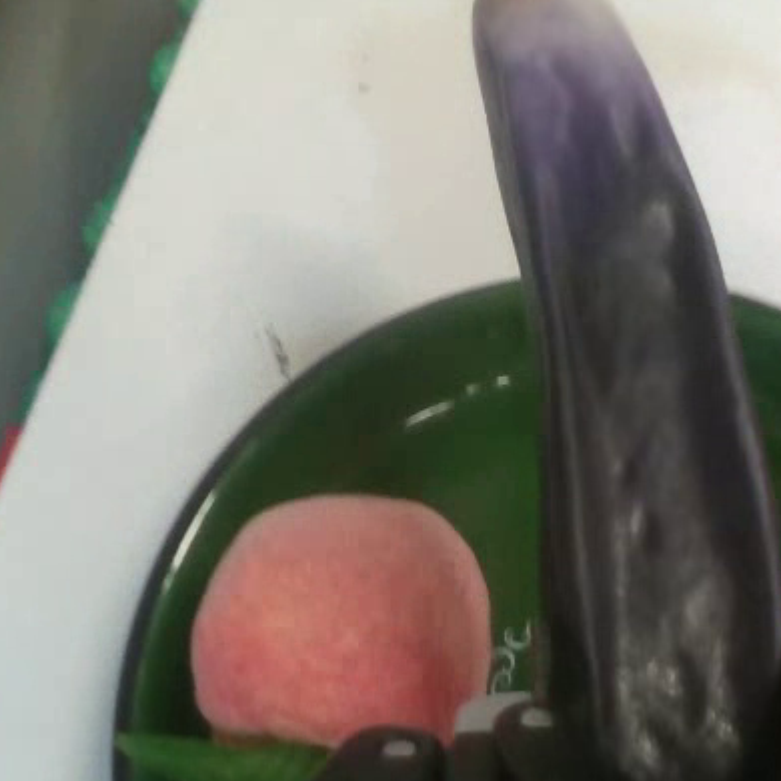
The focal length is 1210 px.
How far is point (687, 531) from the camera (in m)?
0.167
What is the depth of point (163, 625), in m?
0.281
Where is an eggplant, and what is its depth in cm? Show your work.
Location: (661, 657)
Opposite edges: (544, 430), (751, 410)
Size in pixels = √((751 − 544)² + (430 − 410)²) = 208 px
Real size ≈ 3.0 cm
Depth = focal length × real size / size in pixels = 1210 × 3.0 / 208 = 17.5 cm
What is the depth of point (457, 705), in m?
0.248
